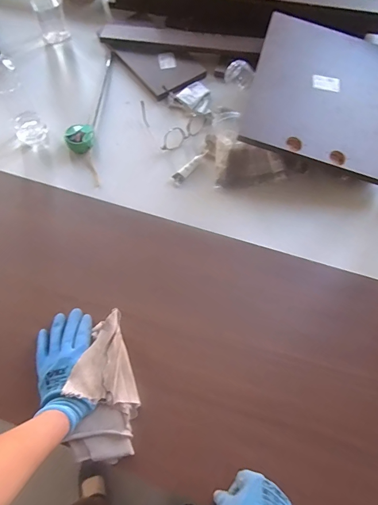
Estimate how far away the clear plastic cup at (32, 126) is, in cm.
82.3
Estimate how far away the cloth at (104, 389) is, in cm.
56.3
